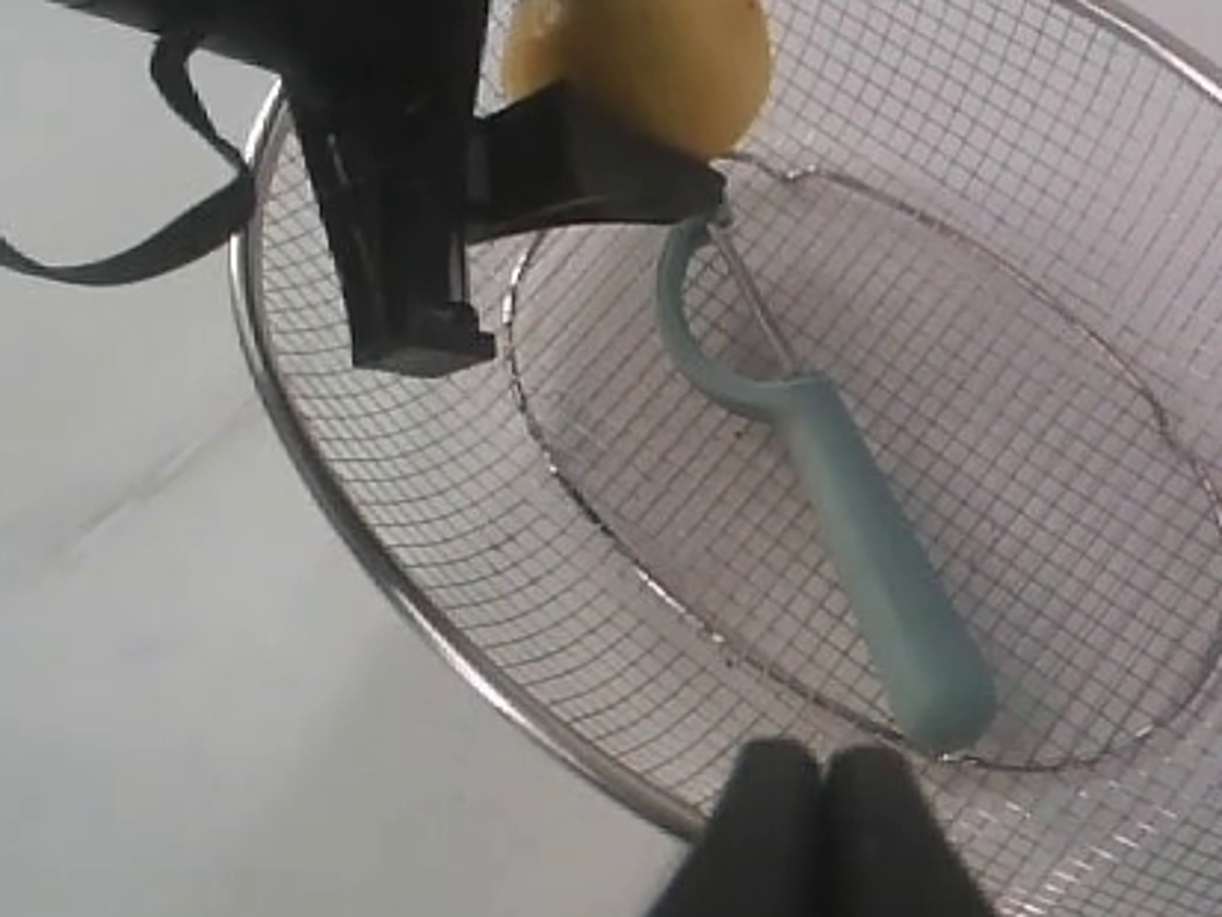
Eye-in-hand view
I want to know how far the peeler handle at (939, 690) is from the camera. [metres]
Roughly 0.349 metres.

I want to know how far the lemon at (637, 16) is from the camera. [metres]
Roughly 0.265 metres.

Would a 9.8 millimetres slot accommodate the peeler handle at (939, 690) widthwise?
no

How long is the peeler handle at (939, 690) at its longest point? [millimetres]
It comes to about 103 millimetres.

